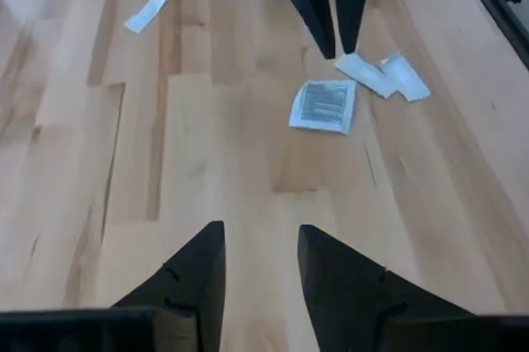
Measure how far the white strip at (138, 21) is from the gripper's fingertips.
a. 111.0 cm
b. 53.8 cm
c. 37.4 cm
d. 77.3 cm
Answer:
c
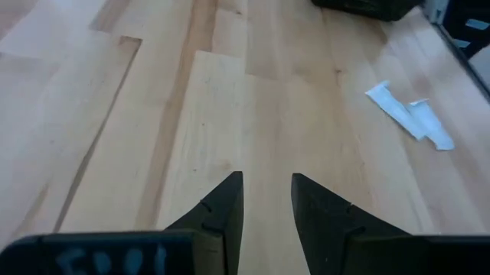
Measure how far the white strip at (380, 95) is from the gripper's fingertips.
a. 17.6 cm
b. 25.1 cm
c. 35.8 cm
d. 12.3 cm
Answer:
a
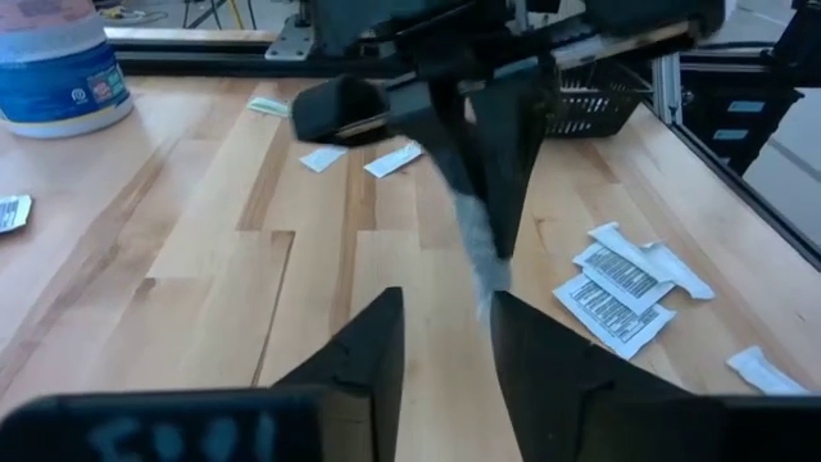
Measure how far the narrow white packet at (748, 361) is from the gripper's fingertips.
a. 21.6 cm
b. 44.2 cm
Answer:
a
